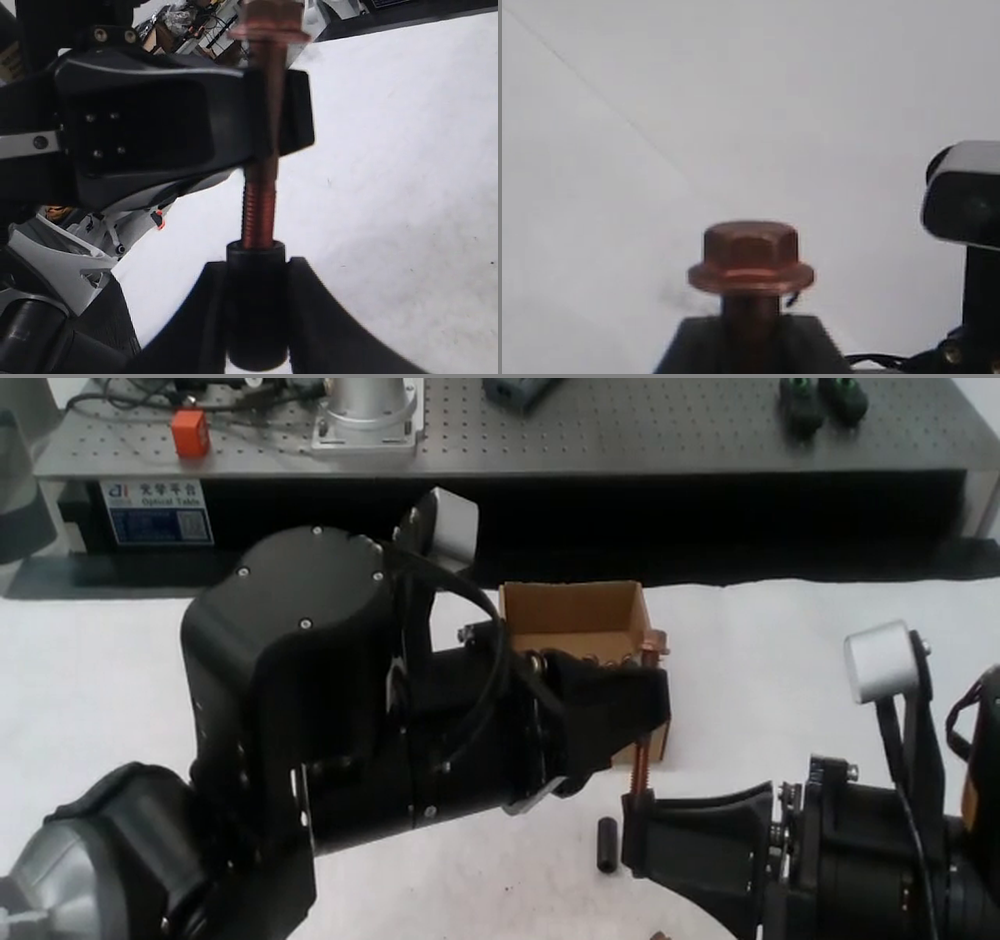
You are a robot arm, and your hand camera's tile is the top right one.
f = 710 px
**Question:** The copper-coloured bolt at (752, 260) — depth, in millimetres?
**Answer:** Around 107 mm

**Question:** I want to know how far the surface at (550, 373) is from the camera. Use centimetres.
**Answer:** Around 43.2 cm

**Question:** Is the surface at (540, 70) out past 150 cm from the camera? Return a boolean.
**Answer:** False

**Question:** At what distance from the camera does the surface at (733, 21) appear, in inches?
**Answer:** Around 23.9 in

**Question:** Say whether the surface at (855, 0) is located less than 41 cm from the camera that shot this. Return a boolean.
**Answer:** False

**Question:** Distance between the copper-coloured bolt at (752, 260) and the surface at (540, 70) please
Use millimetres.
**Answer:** Around 606 mm

